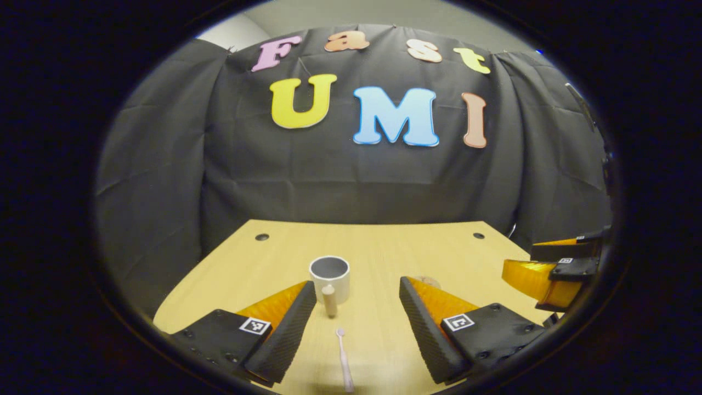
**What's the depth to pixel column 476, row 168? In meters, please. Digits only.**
0.66

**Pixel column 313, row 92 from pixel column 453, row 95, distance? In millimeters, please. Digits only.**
638

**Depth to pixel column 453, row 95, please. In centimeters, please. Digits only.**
57

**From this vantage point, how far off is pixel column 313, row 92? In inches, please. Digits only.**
24

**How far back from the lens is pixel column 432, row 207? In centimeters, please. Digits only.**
76

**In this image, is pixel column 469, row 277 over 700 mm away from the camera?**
no

